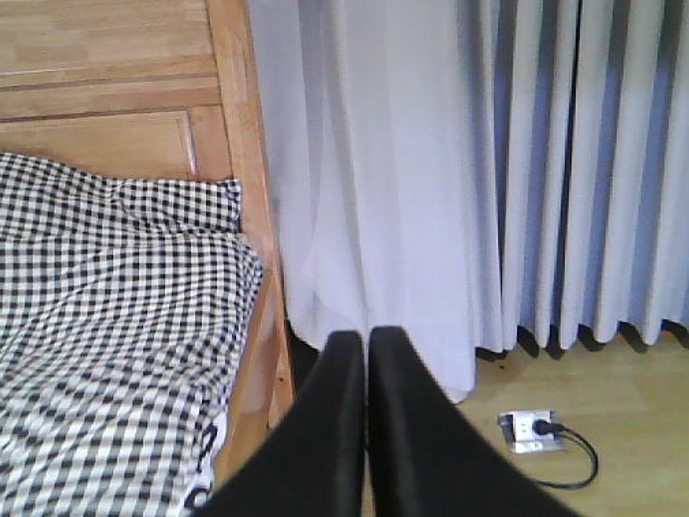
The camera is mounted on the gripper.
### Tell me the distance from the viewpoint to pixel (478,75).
approx. 1.38 meters

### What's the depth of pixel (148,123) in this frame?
approx. 1.23 meters

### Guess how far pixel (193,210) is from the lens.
approx. 1.24 meters

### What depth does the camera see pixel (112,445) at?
approx. 0.70 meters

